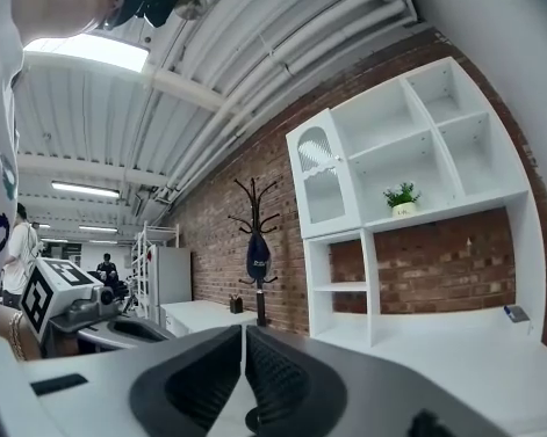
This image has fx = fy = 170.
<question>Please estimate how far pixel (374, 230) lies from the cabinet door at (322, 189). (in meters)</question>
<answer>0.32</answer>
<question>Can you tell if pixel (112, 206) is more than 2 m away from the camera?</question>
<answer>yes</answer>
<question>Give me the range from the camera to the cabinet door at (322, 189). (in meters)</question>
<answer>0.87</answer>
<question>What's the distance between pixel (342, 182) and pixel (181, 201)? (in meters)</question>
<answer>3.14</answer>
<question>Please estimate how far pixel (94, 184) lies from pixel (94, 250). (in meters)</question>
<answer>3.07</answer>
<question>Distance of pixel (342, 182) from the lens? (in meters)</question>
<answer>0.79</answer>
